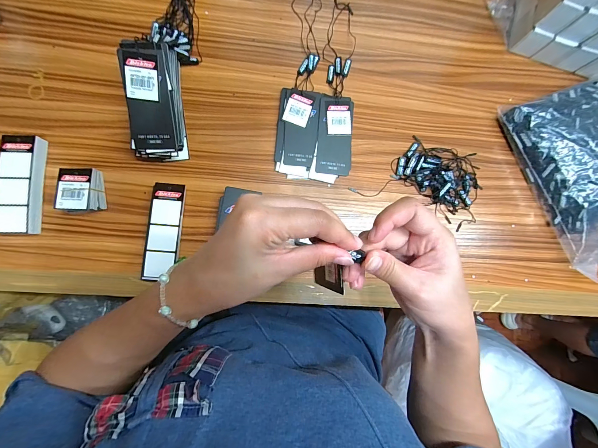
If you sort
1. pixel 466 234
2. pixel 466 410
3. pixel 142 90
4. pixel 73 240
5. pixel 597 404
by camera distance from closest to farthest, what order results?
pixel 466 410 → pixel 142 90 → pixel 73 240 → pixel 466 234 → pixel 597 404

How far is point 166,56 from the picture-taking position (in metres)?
0.32

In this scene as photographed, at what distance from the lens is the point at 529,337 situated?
1293 mm

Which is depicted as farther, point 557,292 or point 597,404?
point 597,404

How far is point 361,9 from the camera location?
16.83 inches

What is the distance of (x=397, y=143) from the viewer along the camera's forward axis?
411 millimetres

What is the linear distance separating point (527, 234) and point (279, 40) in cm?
47.7

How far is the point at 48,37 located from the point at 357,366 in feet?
1.90

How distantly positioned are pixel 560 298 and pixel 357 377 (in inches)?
14.86

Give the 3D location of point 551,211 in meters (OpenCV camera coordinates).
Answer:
(0.382, -0.018, 0.413)

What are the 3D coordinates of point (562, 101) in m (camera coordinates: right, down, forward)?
(0.380, -0.176, 0.395)

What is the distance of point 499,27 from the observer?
44.5 cm

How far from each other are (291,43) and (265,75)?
67mm

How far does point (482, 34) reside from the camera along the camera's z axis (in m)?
0.44

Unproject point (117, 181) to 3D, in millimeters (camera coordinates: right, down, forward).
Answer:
(-240, -56, 363)

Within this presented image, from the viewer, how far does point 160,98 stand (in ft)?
1.07

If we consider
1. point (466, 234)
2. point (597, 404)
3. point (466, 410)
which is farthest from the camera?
point (597, 404)

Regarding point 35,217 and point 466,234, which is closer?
point 35,217

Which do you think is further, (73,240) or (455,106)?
(455,106)

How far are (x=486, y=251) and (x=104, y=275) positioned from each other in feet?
1.75

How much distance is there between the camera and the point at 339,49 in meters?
0.41

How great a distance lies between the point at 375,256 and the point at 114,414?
0.688 feet

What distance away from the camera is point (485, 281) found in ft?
1.32
